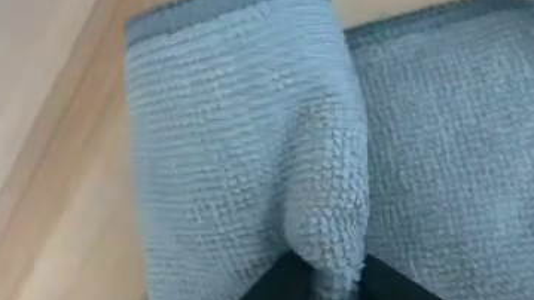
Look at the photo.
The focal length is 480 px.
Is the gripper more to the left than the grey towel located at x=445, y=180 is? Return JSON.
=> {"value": true}
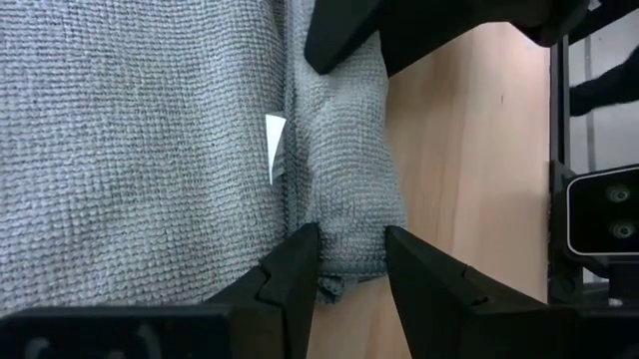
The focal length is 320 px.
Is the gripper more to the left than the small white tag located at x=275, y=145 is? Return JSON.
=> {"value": false}
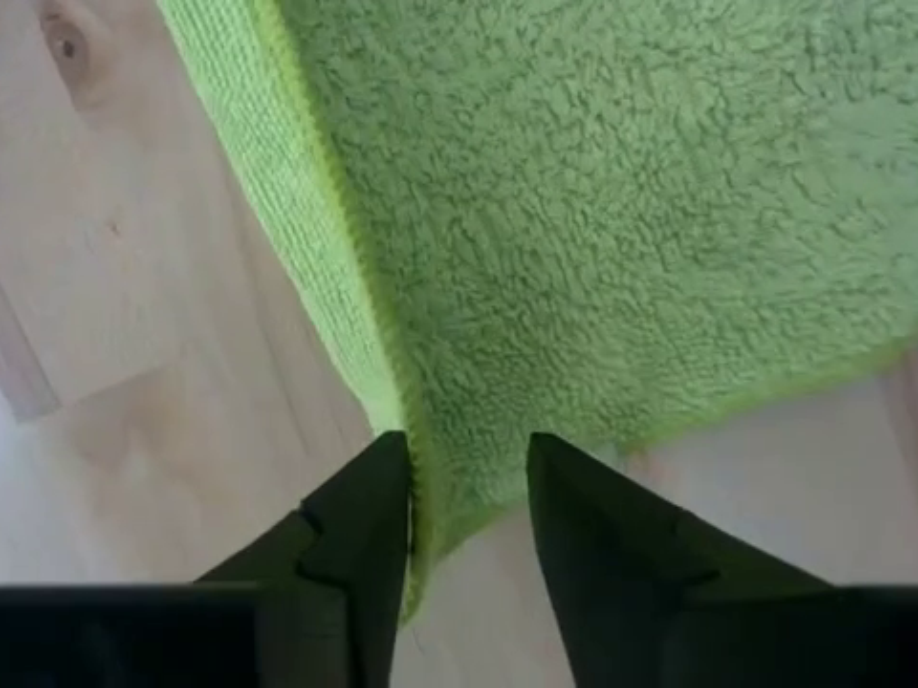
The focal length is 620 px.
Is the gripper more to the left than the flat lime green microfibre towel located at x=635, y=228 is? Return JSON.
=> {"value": true}
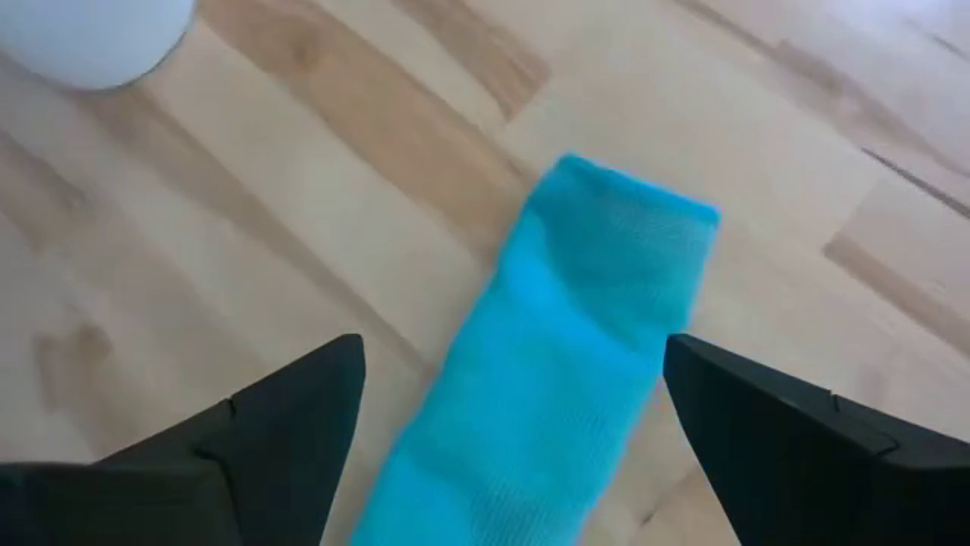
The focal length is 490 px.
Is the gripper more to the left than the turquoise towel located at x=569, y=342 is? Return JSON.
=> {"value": true}
